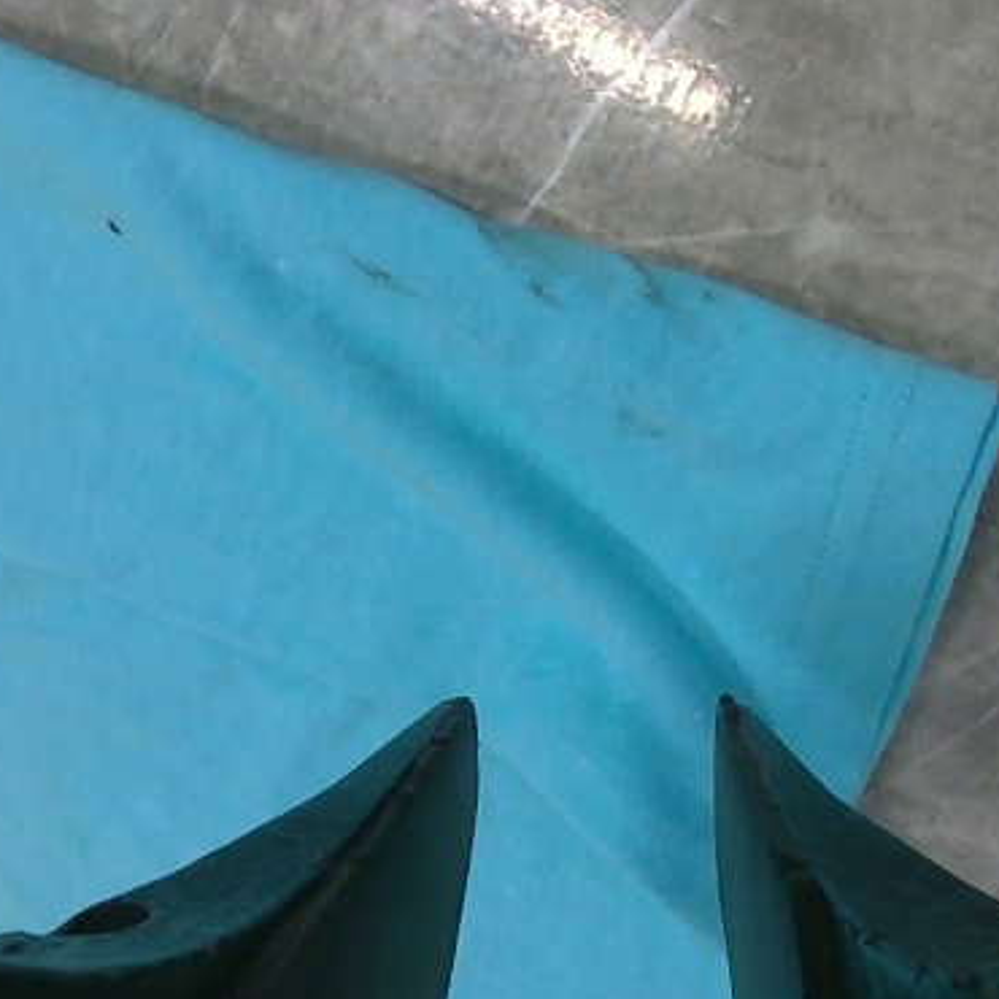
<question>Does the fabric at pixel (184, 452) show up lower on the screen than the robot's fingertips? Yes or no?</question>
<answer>No.</answer>
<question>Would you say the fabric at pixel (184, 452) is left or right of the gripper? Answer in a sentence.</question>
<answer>To grasp the fabric at pixel (184, 452), the jaws have to slide left.</answer>
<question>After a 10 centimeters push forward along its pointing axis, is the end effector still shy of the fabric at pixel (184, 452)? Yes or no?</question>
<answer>No</answer>
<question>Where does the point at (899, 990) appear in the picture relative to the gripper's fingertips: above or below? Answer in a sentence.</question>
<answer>In the picture, the point at (899, 990) is below the gripper's fingertips.</answer>
